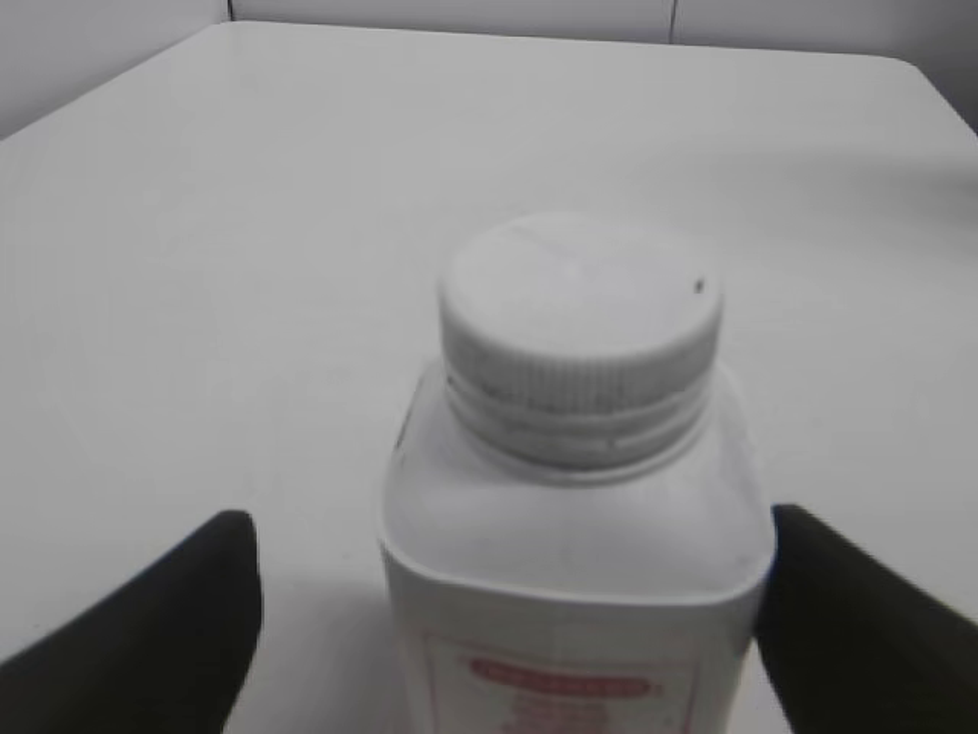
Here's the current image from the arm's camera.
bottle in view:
True
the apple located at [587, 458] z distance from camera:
Apple not found
